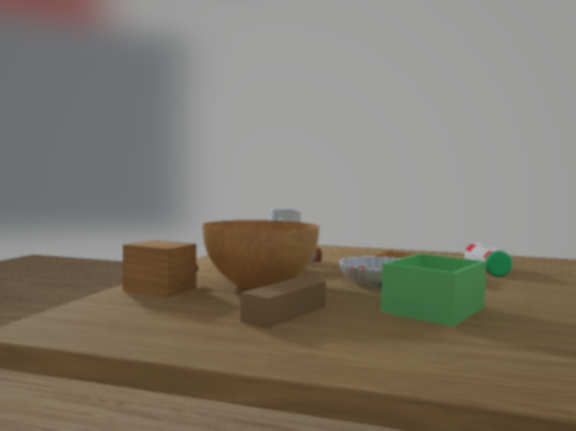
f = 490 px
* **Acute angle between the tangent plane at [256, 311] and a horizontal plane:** 90 degrees
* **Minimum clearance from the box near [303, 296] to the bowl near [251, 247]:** 3.5 cm
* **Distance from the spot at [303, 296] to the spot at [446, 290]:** 18.7 cm
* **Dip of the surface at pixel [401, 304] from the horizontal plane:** 90 degrees
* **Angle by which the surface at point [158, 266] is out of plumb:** 0 degrees
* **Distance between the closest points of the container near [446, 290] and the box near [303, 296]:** 7.9 cm
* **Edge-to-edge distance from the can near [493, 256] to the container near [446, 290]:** 24.6 cm
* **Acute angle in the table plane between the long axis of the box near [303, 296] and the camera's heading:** 35 degrees
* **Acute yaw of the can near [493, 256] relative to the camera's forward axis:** 2 degrees
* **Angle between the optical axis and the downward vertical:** 86 degrees
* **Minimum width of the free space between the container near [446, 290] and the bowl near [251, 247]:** 13.5 cm
